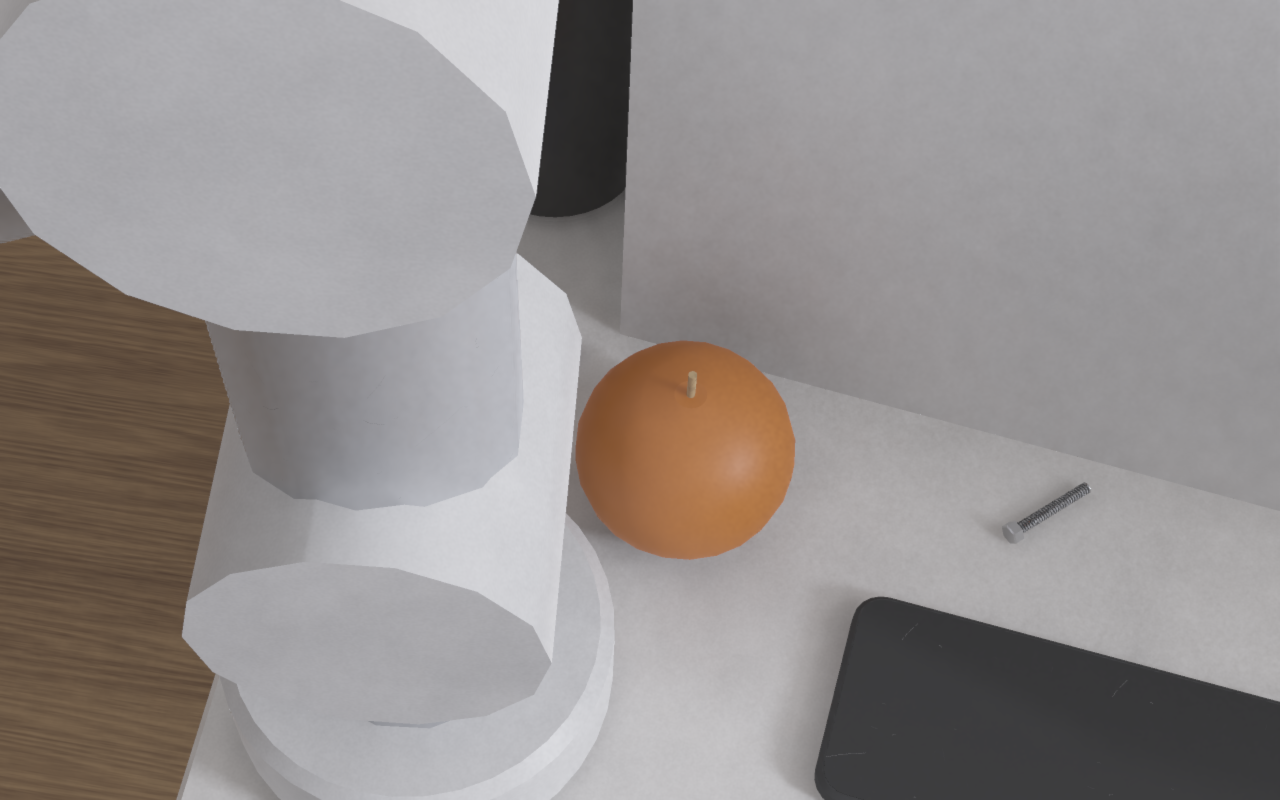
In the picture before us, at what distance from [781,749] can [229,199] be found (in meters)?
0.299

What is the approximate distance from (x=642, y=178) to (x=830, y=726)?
17.1 cm

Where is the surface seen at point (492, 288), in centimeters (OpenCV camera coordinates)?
(-2.9, -2.2, 35.4)

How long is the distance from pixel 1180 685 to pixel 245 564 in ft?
0.949

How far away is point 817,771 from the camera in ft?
1.694

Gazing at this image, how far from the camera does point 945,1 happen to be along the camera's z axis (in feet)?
1.466

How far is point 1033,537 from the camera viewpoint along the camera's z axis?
1.866 ft

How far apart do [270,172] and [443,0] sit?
0.134ft

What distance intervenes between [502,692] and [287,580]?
0.069 m

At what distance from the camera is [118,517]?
1.464 metres

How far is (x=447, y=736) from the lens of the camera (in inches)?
19.24

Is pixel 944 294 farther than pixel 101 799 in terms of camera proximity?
No

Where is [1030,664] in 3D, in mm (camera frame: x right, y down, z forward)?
(116, 79, 536)

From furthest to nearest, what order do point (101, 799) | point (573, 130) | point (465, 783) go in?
point (101, 799)
point (573, 130)
point (465, 783)

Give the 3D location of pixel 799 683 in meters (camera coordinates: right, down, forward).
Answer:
(0.048, 0.085, 0.539)

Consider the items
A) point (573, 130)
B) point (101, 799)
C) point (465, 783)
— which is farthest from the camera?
point (101, 799)

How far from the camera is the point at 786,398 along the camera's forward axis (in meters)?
0.595

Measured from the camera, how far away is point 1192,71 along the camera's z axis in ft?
1.449

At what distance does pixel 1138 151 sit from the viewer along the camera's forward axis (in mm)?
468

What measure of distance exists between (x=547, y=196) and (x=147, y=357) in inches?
39.91

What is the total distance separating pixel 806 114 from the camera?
0.494 meters

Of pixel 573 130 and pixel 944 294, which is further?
pixel 573 130

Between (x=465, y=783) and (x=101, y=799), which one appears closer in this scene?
(x=465, y=783)
